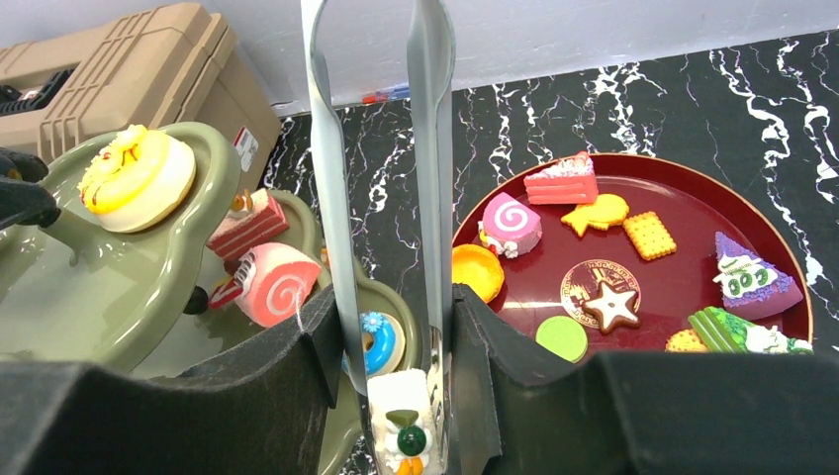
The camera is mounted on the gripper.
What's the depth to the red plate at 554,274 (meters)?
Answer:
It's roughly 0.425 m from the lens.
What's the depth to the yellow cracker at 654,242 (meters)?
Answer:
It's roughly 0.402 m from the lens.
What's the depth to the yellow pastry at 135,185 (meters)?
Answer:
It's roughly 0.246 m from the lens.
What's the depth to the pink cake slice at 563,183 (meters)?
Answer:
It's roughly 0.436 m from the lens.
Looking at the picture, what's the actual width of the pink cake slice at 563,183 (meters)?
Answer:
0.042 m or so.
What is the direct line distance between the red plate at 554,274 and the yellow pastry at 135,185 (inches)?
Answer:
13.9 in
